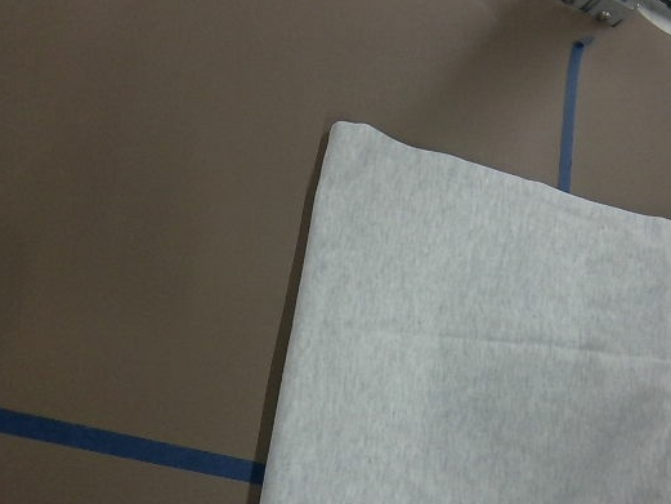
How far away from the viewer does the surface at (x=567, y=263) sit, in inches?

Around 15.6 in.

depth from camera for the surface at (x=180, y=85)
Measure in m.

Around 0.333 m.

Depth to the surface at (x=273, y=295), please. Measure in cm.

Around 31.8 cm.

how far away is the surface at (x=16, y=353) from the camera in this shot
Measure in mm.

Around 267 mm.

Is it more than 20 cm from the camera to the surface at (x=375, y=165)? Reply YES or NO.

YES.

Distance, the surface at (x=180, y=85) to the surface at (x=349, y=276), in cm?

Around 14.1 cm.

